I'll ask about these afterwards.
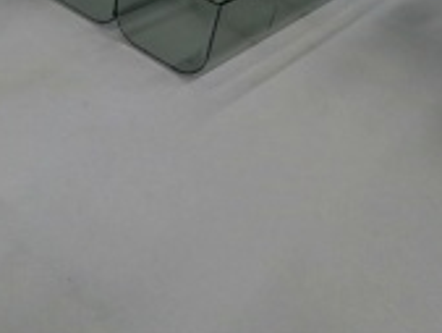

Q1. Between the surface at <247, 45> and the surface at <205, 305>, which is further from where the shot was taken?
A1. surface at <247, 45>

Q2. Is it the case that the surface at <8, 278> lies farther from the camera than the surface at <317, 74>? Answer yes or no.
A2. No.

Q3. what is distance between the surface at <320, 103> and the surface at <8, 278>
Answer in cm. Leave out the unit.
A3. 18.6

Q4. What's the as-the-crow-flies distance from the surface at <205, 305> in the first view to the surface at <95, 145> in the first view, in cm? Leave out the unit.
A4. 8.9

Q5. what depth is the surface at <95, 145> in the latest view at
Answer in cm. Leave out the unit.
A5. 24.5

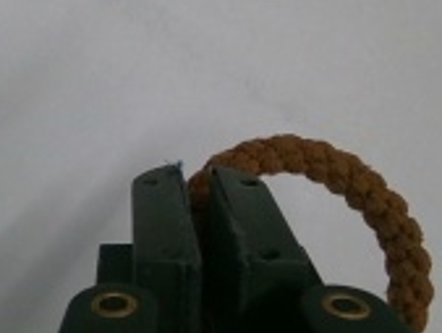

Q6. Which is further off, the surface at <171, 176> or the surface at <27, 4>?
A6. surface at <27, 4>

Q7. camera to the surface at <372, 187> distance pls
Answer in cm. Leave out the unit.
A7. 10.2

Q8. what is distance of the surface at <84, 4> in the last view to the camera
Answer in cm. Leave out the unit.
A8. 19.4

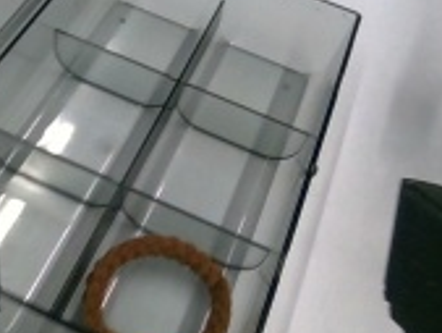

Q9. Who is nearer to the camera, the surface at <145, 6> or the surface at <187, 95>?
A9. surface at <187, 95>

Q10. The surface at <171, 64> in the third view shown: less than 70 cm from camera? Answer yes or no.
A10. Yes.

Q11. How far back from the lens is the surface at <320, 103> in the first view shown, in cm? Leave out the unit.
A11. 30.7

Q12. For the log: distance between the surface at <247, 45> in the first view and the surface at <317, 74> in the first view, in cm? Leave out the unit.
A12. 4.2

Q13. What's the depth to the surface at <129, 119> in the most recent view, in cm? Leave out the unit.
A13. 25.5

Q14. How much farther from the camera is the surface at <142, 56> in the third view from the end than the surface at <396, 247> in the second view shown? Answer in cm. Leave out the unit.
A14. 20.0

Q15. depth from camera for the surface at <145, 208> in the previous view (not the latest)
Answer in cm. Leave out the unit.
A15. 9.1

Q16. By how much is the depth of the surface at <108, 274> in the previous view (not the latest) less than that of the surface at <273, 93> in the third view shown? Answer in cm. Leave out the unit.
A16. 19.8

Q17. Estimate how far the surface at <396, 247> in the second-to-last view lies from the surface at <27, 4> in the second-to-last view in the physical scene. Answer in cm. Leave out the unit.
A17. 14.5

